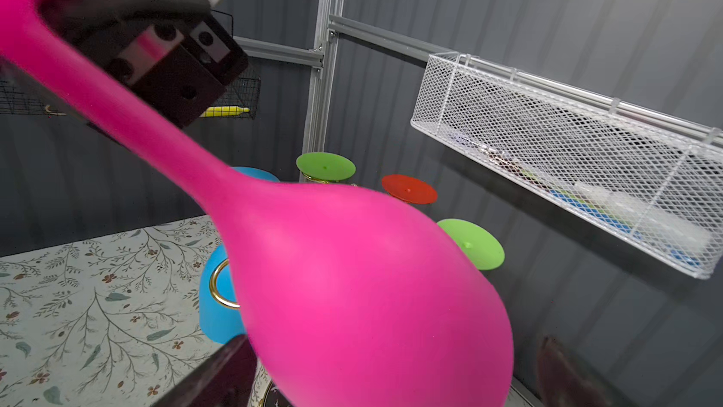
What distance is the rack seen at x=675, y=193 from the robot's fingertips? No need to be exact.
33 cm
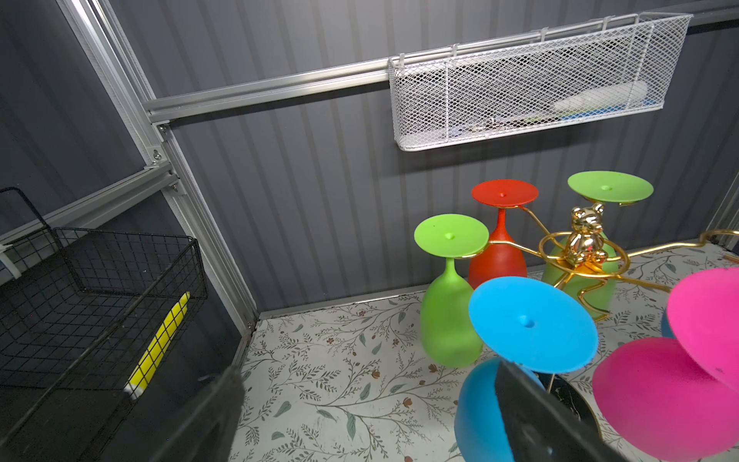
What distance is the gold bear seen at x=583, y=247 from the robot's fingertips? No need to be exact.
24 cm
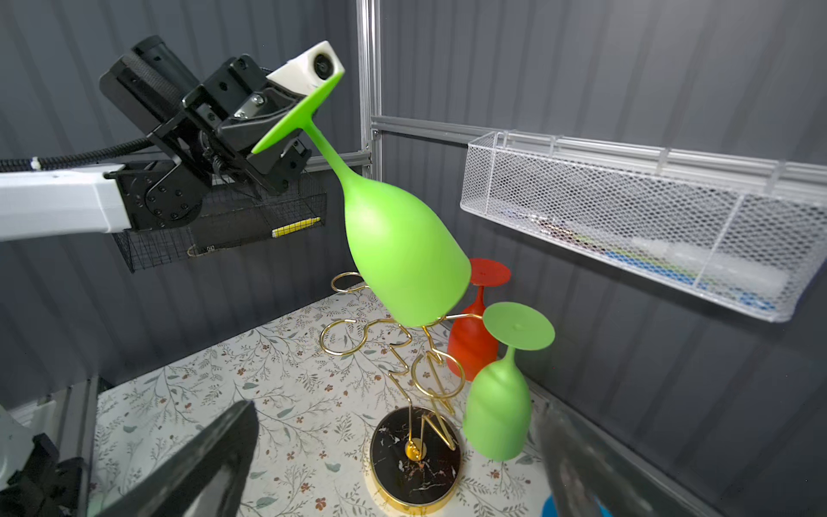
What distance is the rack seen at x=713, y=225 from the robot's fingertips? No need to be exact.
38 cm
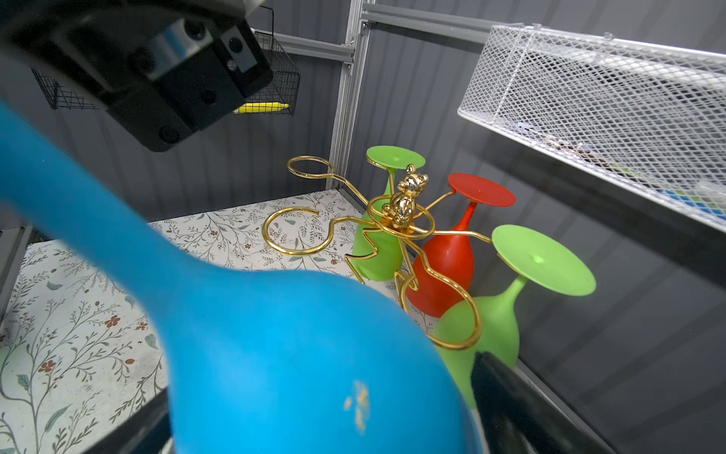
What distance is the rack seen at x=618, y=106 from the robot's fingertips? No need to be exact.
38 cm
